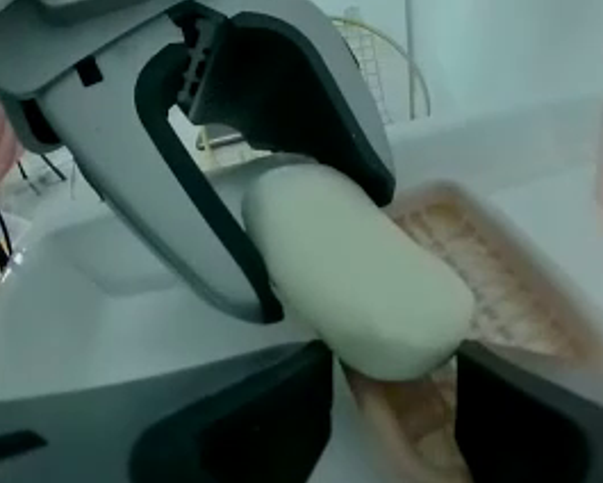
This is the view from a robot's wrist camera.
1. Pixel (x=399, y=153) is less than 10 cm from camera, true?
No.
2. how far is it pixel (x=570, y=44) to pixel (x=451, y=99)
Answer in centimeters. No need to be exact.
Approximately 45 cm.
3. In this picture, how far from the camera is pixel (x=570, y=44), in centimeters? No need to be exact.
Approximately 30 cm.
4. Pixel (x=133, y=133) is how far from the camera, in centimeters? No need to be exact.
Approximately 9 cm.
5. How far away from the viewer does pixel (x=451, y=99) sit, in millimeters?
Approximately 738 mm.
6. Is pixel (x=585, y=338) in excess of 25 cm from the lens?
No.
